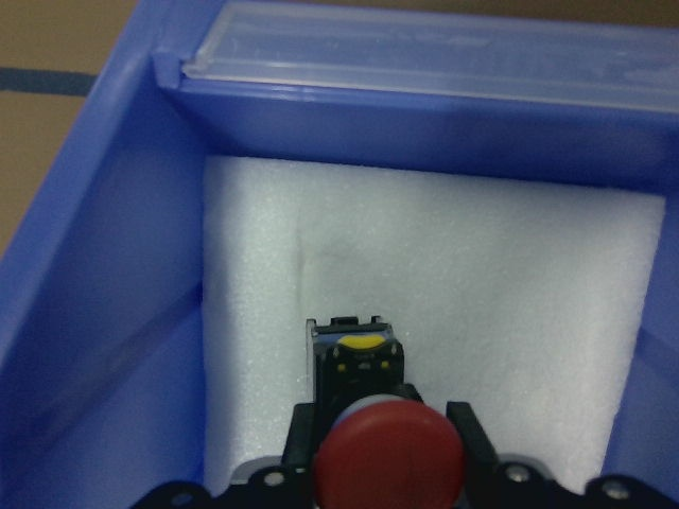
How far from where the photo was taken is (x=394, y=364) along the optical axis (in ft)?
0.50

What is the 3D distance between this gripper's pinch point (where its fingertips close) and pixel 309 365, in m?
0.04

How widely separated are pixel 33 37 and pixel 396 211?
0.17 metres

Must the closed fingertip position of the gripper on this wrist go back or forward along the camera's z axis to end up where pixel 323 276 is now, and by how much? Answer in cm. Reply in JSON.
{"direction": "forward", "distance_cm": 3.1}

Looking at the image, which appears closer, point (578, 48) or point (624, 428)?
point (578, 48)

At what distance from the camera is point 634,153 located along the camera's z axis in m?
0.16

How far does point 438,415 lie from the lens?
0.399 ft

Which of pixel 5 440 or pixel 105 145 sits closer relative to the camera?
pixel 5 440

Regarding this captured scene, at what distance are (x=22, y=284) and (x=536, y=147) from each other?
5.80 inches

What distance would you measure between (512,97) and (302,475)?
0.12 meters

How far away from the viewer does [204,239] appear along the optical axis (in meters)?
0.19

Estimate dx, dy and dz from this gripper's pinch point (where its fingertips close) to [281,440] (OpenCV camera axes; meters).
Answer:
(-0.038, 0.020, 0.047)

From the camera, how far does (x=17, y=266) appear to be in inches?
4.14

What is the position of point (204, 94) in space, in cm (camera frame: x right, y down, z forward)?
(-4.0, -4.7, 14.4)

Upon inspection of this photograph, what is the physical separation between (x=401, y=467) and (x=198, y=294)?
11.1 cm

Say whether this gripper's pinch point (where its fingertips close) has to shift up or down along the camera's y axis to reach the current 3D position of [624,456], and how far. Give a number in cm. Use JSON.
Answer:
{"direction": "down", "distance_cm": 2.0}

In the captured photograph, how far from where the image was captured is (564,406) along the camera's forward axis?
0.20 meters

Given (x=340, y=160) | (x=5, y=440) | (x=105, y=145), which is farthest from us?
(x=340, y=160)

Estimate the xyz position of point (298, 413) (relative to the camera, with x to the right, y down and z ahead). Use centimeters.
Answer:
(-1.3, 4.7, 14.9)

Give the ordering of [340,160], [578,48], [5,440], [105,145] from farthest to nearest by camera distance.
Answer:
[340,160] → [578,48] → [105,145] → [5,440]

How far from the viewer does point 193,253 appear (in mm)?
185

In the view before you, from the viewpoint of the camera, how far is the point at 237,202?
0.19m

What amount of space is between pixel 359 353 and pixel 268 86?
3.29 inches

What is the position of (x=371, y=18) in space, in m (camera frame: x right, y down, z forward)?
(0.009, -0.075, 0.156)

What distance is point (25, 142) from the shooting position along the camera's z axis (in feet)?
0.71
